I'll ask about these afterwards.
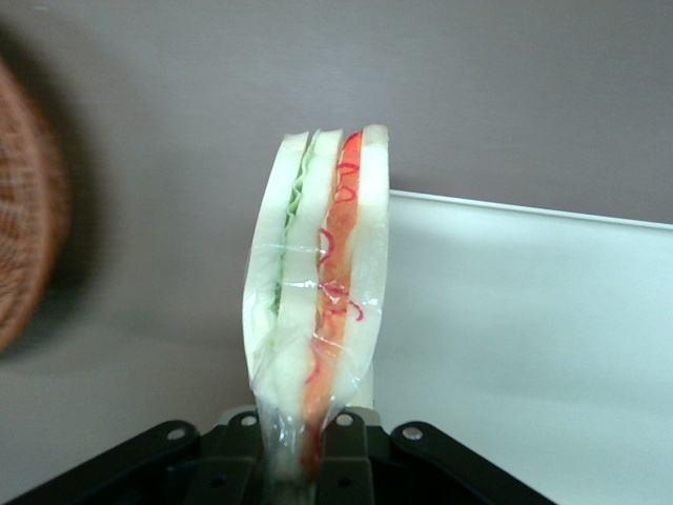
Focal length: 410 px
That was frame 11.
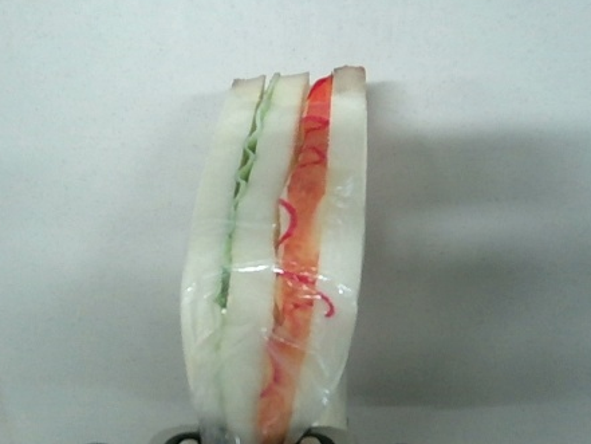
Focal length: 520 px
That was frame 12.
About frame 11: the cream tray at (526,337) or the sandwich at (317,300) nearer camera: The sandwich
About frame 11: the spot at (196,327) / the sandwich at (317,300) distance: 227 millimetres
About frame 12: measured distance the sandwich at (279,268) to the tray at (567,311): 158 millimetres
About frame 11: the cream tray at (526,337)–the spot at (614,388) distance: 83 millimetres
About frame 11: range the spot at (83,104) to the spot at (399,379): 316 millimetres
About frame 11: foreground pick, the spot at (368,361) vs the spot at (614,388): The spot at (368,361)
